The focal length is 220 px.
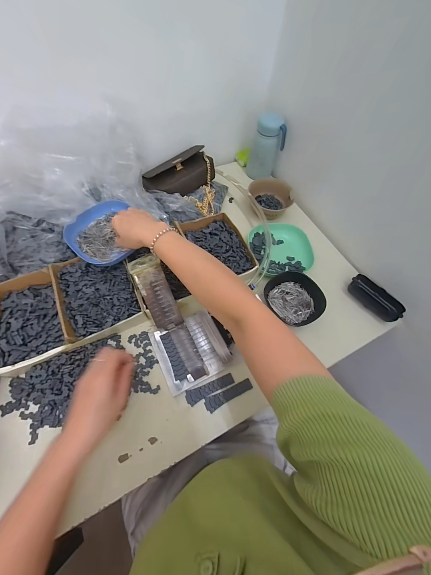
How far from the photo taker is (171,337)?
1.328 ft

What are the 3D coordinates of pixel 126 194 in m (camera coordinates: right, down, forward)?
(-0.198, -0.206, 0.501)

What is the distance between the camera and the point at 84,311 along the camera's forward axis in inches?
15.57

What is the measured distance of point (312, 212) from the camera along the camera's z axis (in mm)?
589

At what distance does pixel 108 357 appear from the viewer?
30.7 centimetres

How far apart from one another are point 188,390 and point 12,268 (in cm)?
41.8

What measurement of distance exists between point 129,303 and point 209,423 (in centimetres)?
24.7

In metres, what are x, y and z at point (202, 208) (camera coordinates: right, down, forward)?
(-0.031, -0.186, 0.531)

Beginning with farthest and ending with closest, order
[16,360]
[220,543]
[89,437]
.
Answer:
[16,360] > [89,437] > [220,543]

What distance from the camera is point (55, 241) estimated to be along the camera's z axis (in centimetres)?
44.3

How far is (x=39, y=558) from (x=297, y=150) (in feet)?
2.687

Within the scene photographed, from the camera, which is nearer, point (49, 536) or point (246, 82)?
point (49, 536)

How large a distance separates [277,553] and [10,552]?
255 mm

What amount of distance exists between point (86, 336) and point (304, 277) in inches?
16.39

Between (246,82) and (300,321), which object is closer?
(300,321)

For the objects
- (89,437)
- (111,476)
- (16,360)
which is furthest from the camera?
(16,360)

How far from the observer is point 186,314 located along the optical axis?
1.522ft

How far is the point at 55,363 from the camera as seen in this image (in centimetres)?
37.0

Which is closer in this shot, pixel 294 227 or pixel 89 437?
pixel 89 437

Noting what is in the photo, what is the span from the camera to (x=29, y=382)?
0.362 m

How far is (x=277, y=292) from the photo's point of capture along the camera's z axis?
0.458 metres

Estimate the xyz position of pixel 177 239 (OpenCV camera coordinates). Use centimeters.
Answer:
(-5.7, -7.2, 33.7)

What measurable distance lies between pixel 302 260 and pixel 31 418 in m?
0.574
